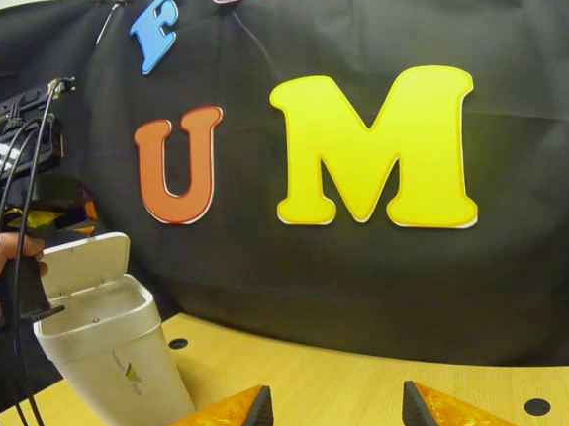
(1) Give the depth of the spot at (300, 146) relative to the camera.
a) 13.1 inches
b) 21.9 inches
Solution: b
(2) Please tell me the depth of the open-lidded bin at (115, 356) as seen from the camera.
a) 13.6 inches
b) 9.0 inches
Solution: a
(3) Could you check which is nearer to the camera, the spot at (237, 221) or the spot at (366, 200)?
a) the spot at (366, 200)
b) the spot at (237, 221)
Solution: a
